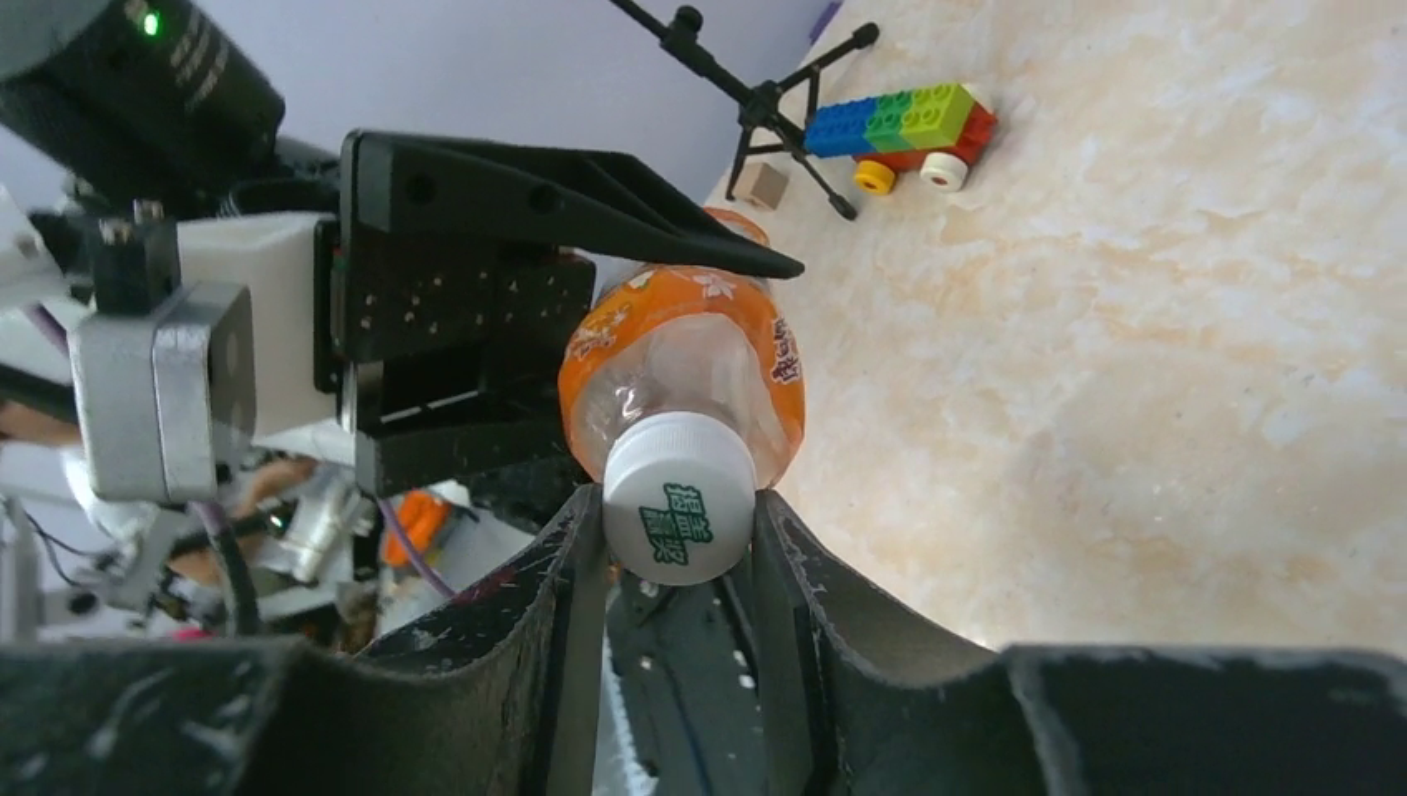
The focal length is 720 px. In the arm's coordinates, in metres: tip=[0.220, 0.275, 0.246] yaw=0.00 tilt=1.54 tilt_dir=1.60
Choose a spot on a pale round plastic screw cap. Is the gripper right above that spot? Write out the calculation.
Pale round plastic screw cap: at (681, 468)
Going straight down, the gripper lands at: (1140, 707)
Gap right in the image ≈ 0.015 m, ignoring height (the point only appears left of the landing spot because of the viewpoint)
Gap up in the image ≈ -0.005 m, ignoring height (the point only appears above the landing spot because of the viewpoint)
Image right, in the arm's axes = (cos(yaw), sin(yaw)) = (cos(0.00), sin(0.00)) = (1.000, 0.000)
Image up, in the arm's axes = (-sin(yaw), cos(yaw)) = (0.000, 1.000)
Move = gap right × image right + gap up × image up = 0.015 × (1.000, 0.000) + (-0.005) × (0.000, 1.000) = (0.015, -0.005) m
Target = tip + move = (0.220, 0.275) + (0.015, -0.005) = (0.235, 0.270) m
Distance to move = √(0.015² + (-0.005)²) = 0.016 m
Lined up (within 0.02 m)? 0.016 < 0.02, so yes
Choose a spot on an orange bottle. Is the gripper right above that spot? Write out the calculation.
Orange bottle: at (681, 388)
Going straight down, the gripper lands at: (1140, 707)
Gap right in the image ≈ 0.006 m, ignoring height (the point only appears left of the landing spot because of the viewpoint)
Gap up in the image ≈ 0.023 m
Image right, in the arm's axes = (cos(yaw), sin(yaw)) = (cos(0.00), sin(0.00)) = (1.000, 0.000)
Image up, in the arm's axes = (-sin(yaw), cos(yaw)) = (0.000, 1.000)
Move = gap right × image right + gap up × image up = 0.006 × (1.000, 0.000) + 0.023 × (0.000, 1.000) = (0.006, 0.023) m
Target = tip + move = (0.220, 0.275) + (0.006, 0.023) = (0.226, 0.298) m
Distance to move = √(0.006² + 0.023²) = 0.024 m
Lined up (within 0.02 m)? 0.024 ≥ 0.02, so no
